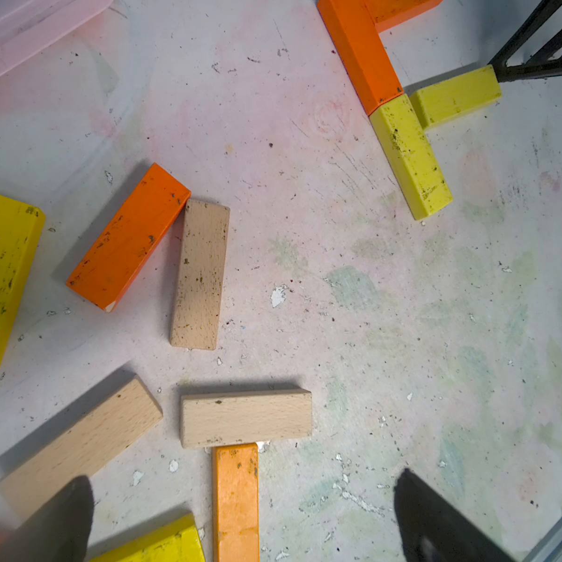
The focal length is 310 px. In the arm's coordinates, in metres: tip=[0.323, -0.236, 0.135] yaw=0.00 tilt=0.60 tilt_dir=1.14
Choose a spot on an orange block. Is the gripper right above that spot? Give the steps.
Orange block: at (114, 260)
Going straight down, the gripper lands at: (196, 398)
Offset right in the image ≈ -0.050 m
Offset up in the image ≈ 0.079 m
Image right, in the arm's axes = (cos(yaw), sin(yaw)) = (cos(0.00), sin(0.00)) = (1.000, 0.000)
Image up, in the arm's axes = (-sin(yaw), cos(yaw)) = (0.000, 1.000)
Move = offset right * image right + offset up * image up = -0.050 * (1.000, 0.000) + 0.079 * (0.000, 1.000) = (-0.050, 0.079) m
New position = tip + move = (0.323, -0.236) + (-0.050, 0.079) = (0.273, -0.157) m
Length of the move = sqrt((-0.050)^2 + 0.079^2) = 0.093 m
Lined up (within 0.02 m)? 0.093 >= 0.02, so no
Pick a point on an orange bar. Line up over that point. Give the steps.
Orange bar: at (354, 48)
Going straight down, the gripper lands at: (196, 398)
Offset right in the image ≈ 0.114 m
Offset up in the image ≈ 0.236 m
Image right, in the arm's axes = (cos(yaw), sin(yaw)) = (cos(0.00), sin(0.00)) = (1.000, 0.000)
Image up, in the arm's axes = (-sin(yaw), cos(yaw)) = (0.000, 1.000)
Move = offset right * image right + offset up * image up = 0.114 * (1.000, 0.000) + 0.236 * (0.000, 1.000) = (0.114, 0.236) m
New position = tip + move = (0.323, -0.236) + (0.114, 0.236) = (0.437, 0.000) m
Length of the move = sqrt(0.114^2 + 0.236^2) = 0.262 m
Lined up before the move (within 0.02 m)? 0.262 >= 0.02, so no
